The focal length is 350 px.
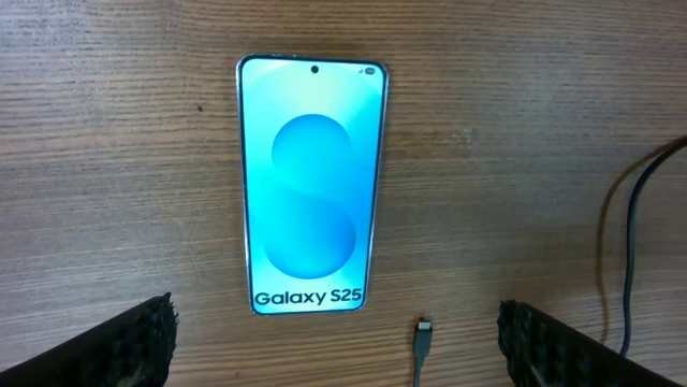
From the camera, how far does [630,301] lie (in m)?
0.275

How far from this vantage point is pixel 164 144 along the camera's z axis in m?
0.170

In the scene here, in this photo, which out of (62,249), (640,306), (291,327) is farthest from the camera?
(640,306)

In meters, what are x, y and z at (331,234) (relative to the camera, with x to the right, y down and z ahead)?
(-0.007, 0.023, 0.196)

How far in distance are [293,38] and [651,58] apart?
204mm

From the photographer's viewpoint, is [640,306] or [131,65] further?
[640,306]

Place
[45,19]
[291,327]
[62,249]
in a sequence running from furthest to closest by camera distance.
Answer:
[291,327] → [62,249] → [45,19]

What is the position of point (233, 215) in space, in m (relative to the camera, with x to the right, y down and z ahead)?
(-0.060, 0.011, 0.190)

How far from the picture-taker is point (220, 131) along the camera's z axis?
6.80 inches

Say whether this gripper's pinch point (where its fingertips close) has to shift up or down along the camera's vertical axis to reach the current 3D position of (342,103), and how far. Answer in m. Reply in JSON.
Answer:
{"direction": "up", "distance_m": 0.078}

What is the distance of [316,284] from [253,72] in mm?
121

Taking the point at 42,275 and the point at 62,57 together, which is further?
the point at 42,275

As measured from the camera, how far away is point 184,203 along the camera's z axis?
183 millimetres

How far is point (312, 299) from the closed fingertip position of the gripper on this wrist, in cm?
11.9

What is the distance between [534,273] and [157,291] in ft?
0.809

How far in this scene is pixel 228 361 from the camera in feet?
0.744

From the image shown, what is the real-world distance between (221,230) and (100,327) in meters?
0.122

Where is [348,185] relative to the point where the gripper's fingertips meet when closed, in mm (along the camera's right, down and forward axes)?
(3, -39, 92)

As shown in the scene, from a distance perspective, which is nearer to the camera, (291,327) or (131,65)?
(131,65)

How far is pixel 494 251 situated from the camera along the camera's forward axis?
0.757 feet

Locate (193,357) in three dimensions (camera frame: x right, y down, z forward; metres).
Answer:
(-0.096, 0.104, 0.221)

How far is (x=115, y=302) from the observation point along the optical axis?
19.7 centimetres

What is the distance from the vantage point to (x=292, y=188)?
0.598ft

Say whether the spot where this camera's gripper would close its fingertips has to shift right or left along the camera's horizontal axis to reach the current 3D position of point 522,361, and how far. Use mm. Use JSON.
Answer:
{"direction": "right", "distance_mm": 46}

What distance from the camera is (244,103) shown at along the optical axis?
0.162 metres

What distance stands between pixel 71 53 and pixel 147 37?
1.30 inches

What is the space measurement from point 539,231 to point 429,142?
4.17 inches
